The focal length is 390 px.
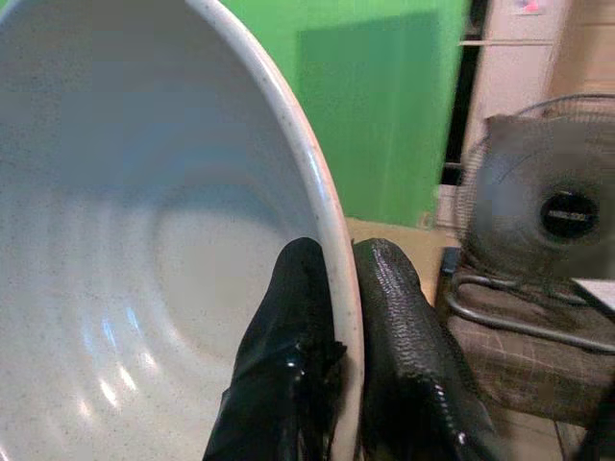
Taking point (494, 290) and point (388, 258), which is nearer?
point (388, 258)

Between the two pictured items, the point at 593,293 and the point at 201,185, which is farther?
the point at 593,293

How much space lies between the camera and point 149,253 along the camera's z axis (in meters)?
0.147

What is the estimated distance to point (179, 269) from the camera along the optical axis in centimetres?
14.1

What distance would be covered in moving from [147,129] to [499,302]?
94.6 centimetres

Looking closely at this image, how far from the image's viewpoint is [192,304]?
5.53 inches

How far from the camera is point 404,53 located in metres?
0.565

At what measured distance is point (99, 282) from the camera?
15.1 centimetres

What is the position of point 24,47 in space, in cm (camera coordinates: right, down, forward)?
(-7.8, -4.9, 10.6)

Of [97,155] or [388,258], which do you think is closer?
[388,258]

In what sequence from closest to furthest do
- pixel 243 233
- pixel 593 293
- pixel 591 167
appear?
pixel 243 233, pixel 593 293, pixel 591 167

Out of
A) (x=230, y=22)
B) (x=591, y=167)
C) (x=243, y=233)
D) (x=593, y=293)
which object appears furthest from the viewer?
(x=591, y=167)

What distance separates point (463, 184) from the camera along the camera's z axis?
0.879 metres

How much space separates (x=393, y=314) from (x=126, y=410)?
0.127 metres

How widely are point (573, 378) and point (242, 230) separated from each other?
83.1cm

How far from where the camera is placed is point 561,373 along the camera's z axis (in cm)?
72.6

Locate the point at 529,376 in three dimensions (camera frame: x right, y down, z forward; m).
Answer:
(0.426, 0.288, 0.750)

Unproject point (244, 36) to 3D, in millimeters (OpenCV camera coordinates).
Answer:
(-11, -32, 64)

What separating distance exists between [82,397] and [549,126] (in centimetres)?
91.9

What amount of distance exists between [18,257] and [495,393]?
2.859 ft

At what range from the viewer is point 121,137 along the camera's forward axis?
0.431 feet

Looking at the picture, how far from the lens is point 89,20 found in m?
0.096

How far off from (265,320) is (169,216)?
0.089m
